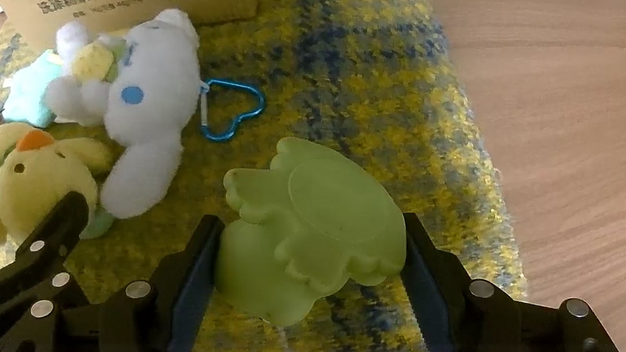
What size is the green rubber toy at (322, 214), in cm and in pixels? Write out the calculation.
Actual size ≈ 5.9 cm
Endpoints: (215, 266), (382, 186)
Size in pixels = √((382 − 215)² + (266 − 186)²) = 185 px
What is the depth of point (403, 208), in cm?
16.4
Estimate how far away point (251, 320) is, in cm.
14.2
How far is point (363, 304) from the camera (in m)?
0.14
